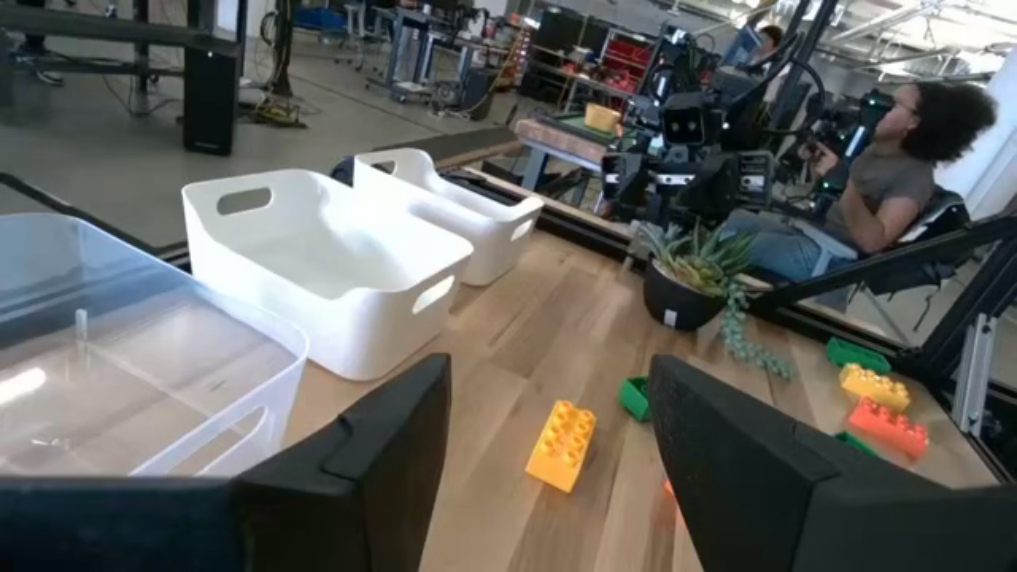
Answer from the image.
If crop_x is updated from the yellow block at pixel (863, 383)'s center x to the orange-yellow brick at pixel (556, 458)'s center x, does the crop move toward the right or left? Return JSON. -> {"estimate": "left"}
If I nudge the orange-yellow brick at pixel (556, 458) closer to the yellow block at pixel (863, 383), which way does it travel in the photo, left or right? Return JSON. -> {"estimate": "right"}
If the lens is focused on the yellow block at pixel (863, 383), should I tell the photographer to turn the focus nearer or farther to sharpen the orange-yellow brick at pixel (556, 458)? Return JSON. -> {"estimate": "nearer"}
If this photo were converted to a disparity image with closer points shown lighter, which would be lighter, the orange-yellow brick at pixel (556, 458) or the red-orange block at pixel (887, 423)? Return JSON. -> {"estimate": "the orange-yellow brick"}
